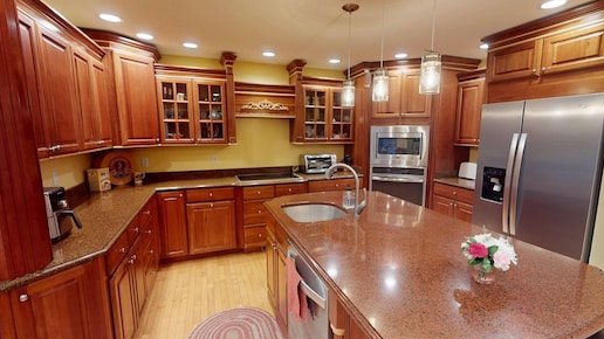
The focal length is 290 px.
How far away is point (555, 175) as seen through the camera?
2.05m

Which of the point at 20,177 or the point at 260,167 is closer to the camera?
the point at 20,177

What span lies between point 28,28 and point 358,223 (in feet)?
7.13

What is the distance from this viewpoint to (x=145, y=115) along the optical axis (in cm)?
320

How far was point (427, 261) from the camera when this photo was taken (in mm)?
1283

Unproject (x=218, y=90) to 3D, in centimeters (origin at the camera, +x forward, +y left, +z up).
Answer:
(363, 102, 97)

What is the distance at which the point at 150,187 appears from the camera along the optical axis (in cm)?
325

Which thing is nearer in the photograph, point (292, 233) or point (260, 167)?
point (292, 233)

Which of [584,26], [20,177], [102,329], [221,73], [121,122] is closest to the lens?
[20,177]

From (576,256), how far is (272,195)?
2.88 m

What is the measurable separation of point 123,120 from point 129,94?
0.29m

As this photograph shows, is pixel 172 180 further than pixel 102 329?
Yes

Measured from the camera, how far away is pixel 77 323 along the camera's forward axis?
1.50 m

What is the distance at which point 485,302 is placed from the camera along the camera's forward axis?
97cm

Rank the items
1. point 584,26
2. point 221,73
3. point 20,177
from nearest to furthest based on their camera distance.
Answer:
point 20,177 < point 584,26 < point 221,73

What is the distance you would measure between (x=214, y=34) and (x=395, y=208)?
2335 millimetres

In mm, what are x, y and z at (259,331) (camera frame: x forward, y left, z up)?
(2227, 322, -1253)

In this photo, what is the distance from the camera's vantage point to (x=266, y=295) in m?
2.73

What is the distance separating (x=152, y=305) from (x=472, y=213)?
3.19m

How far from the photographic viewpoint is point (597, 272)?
3.70 feet

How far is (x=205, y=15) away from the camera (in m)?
2.40

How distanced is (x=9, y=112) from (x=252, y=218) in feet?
8.32

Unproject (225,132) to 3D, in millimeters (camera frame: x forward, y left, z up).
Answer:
(3667, 947, 458)
